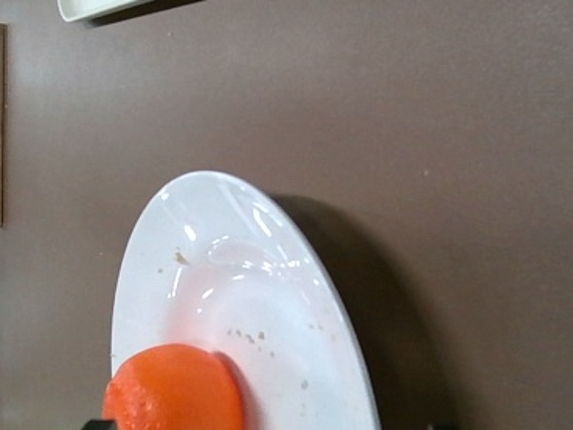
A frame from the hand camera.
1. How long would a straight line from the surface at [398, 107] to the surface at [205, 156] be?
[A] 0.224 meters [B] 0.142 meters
B
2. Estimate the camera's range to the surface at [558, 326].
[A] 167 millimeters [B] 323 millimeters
A
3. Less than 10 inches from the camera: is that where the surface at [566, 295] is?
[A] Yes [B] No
A
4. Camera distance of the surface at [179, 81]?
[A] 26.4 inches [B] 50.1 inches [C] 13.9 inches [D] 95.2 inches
C
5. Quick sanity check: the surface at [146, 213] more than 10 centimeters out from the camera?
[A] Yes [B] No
A
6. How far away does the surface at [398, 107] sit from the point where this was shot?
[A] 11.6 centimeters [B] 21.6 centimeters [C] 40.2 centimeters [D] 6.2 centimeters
B
